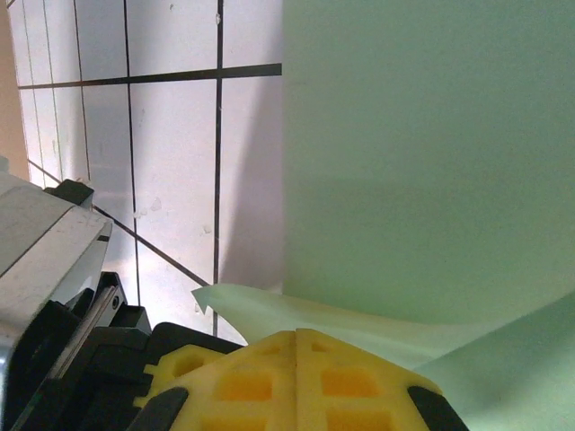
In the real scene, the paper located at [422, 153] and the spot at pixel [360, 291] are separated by 0.05 metres, point to point.
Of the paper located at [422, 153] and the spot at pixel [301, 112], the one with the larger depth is the spot at pixel [301, 112].
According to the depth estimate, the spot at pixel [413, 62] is 0.09 metres from the camera.
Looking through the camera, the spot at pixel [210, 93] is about 0.15 metres away.
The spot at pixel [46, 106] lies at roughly 0.39 metres from the camera.
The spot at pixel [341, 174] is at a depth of 0.11 metres.
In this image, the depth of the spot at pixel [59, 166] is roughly 0.38 metres.
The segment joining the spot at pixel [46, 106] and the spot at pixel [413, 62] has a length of 0.43 metres.
